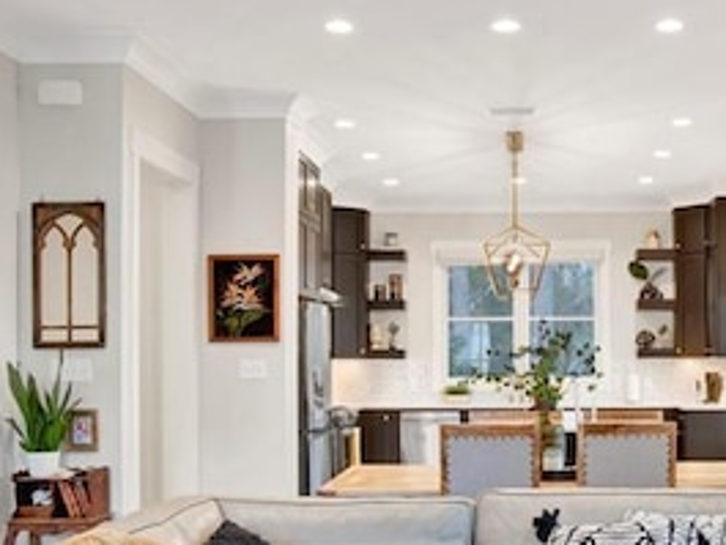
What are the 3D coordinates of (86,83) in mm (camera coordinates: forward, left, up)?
(5186, 1295, 897)

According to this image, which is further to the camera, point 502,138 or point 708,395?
point 708,395

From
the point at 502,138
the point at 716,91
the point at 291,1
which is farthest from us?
the point at 502,138

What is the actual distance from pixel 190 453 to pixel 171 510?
3122mm

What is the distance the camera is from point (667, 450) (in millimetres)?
4539

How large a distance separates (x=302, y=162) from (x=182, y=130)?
1.01 m

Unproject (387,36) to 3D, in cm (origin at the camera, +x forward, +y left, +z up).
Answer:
(494, -14, 113)

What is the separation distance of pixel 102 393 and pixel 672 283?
19.2 feet

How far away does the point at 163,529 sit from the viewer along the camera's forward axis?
275 cm

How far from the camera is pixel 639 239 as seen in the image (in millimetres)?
9345

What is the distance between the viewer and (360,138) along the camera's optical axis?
7119 mm

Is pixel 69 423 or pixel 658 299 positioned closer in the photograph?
pixel 69 423

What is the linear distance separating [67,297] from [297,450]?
1.72 m

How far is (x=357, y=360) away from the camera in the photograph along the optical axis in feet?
31.4

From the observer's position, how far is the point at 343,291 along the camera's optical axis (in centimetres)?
933

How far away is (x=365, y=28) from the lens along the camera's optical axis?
4848 mm

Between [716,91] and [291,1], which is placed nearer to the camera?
[291,1]

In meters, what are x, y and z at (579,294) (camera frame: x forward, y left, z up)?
(9.54, -2.14, -0.21)

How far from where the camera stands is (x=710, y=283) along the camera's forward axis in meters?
8.56

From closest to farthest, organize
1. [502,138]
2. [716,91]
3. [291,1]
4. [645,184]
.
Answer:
[291,1]
[716,91]
[502,138]
[645,184]

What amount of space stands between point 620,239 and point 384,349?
253cm

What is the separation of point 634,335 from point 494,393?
1467mm

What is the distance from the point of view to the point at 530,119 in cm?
631
